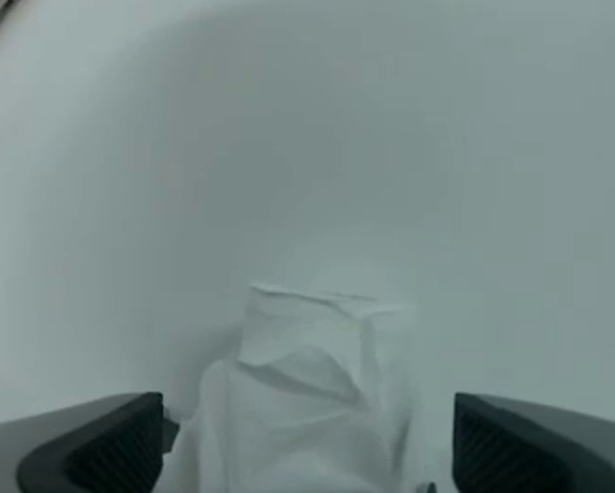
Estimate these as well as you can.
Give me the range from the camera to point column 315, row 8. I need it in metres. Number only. 0.168
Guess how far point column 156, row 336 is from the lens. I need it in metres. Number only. 0.160
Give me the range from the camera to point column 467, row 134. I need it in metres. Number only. 0.128
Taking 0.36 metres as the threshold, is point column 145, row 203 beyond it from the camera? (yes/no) No.
